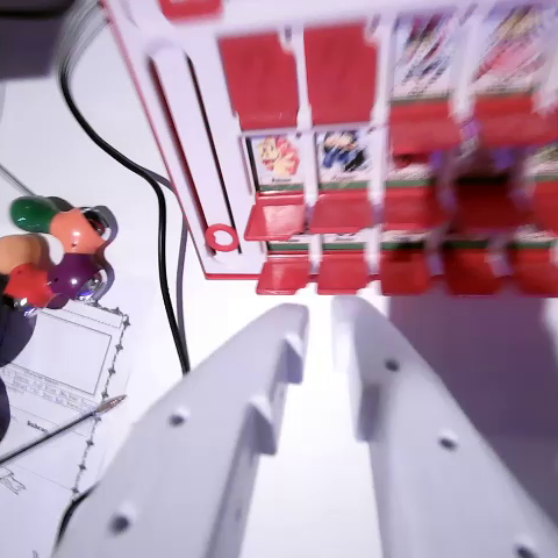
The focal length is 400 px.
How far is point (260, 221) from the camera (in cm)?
18.9
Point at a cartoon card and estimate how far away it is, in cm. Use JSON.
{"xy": [274, 154], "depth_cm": 19.1}
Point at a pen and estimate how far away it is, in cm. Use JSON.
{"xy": [109, 403], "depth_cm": 26.4}
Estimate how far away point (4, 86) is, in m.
0.286
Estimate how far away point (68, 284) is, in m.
0.252
